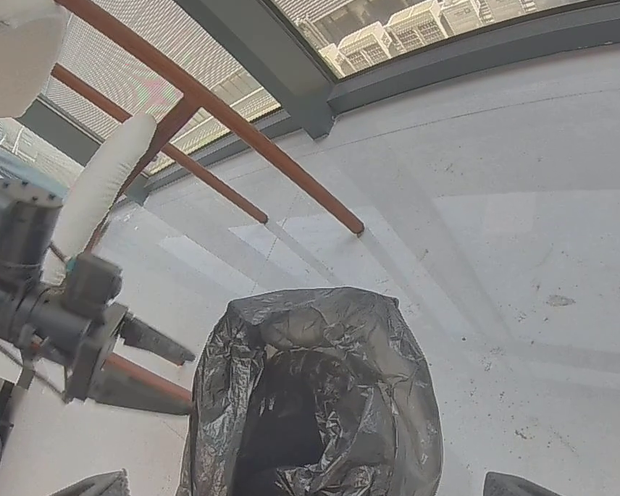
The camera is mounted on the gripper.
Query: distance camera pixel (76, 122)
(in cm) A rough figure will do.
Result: About 191 cm.
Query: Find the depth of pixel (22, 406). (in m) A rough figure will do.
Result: About 2.00 m.
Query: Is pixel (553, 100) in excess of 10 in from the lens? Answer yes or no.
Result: Yes.
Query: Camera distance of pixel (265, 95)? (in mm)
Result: About 1185 mm.
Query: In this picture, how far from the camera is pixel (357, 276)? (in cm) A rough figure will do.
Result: About 67 cm.
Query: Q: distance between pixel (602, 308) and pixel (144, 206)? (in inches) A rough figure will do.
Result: About 83 in.
